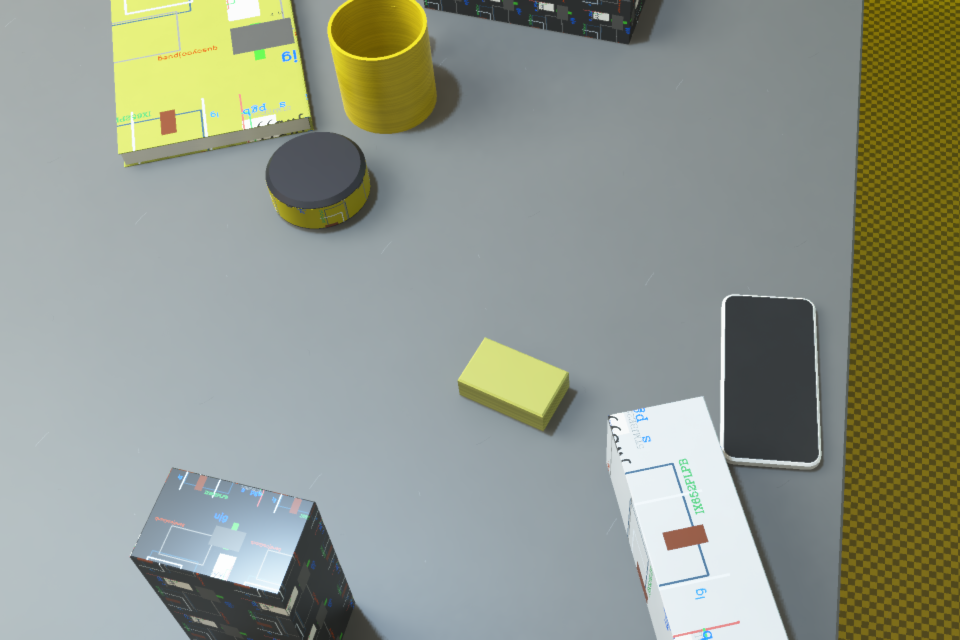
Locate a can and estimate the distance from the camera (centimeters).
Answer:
(318, 180), 102.6 centimeters

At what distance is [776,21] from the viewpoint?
1.145m

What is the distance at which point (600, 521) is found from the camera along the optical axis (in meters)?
0.874

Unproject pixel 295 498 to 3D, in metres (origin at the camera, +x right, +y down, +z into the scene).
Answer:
(-0.108, 0.104, 0.724)

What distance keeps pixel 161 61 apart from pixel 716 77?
507mm

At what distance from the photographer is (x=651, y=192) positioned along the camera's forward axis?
3.413 feet

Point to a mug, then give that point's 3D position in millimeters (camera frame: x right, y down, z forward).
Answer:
[388, 80], at (-77, -202, 1045)

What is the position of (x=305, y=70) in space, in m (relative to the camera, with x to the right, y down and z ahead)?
(-0.162, -0.232, 1.151)

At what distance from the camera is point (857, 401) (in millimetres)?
1700

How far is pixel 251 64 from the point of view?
113.4 cm

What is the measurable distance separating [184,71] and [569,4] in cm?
35.7

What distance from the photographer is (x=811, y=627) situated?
821 mm

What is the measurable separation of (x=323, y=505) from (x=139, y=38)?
0.523m

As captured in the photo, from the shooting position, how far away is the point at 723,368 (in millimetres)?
929

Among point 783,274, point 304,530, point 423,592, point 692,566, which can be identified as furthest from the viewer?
point 783,274

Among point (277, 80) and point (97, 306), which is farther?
point (277, 80)

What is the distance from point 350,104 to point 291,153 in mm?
78

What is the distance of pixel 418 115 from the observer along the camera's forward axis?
43.05 inches

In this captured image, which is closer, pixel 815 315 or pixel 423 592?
pixel 423 592
